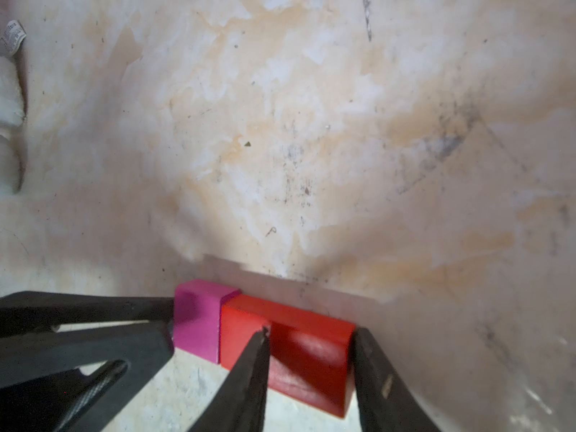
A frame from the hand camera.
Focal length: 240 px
The camera is separated from the red block at pixel 311,359 by 9.3 cm.
The depth of the spot at 541,82 is 6.9 cm.
Relative to the camera, the spot at 279,313 sits at a depth of 10.7 cm.
The distance from the camera to the spot at 538,149 is 6.9 cm.
When the spot at 129,59 and the spot at 536,294 are compared by distance to the camera, the closer is the spot at 536,294.
